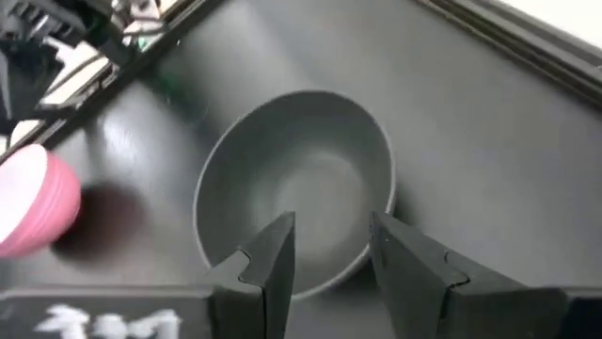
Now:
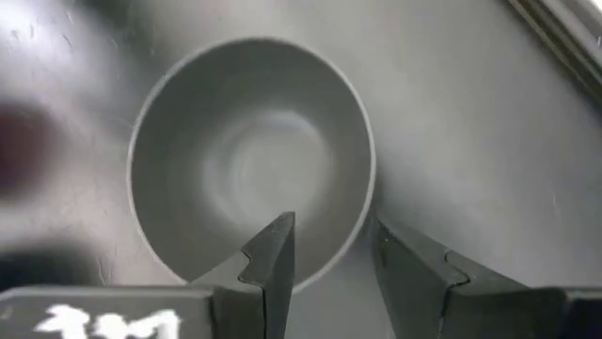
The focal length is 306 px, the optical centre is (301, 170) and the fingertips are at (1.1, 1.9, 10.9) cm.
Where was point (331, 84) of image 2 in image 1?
[360, 121]
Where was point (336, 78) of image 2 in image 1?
[364, 115]
